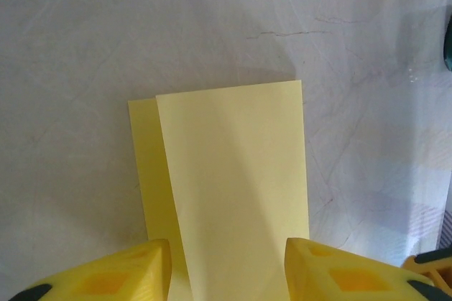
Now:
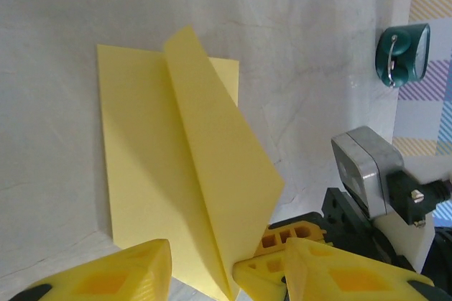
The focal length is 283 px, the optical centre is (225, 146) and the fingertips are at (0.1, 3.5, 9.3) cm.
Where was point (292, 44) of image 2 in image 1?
[347, 49]
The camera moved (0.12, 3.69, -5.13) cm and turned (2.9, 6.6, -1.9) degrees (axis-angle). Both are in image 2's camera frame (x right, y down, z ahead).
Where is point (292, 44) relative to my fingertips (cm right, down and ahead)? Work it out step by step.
Same point in image 1: (347, 49)
Lens distortion: small
Without the rotation = (347, 49) rotated by (-2.9, -6.6, 1.9) degrees = (311, 72)
Shift in y = 72 − 44 = 28 px
Pixels from centre = 72 − 146 = -74 px
Depth = (focal length × move down − pixels from centre × move ahead) ÷ shift = (283 × 3.69 − (-74) × (-5.13)) ÷ 28 = (1044.27 − 379.62) ÷ 28 = 664.65 ÷ 28 = 23.7 cm
Right of the camera = (x − centre x) × depth ÷ focal length = (292 − 225) × 23.7 ÷ 283 = 5.6 cm
Down from the camera = (y − centre y) × depth ÷ focal length = (44 − 146) × 23.7 ÷ 283 = -8.5 cm
Offset = (right, down, depth) − fingertips = (5.6, -8.5, 23.7) − (0.1, 3.5, 9.3) = (5.5, -12.0, 14.4) cm
Between the fingers? no
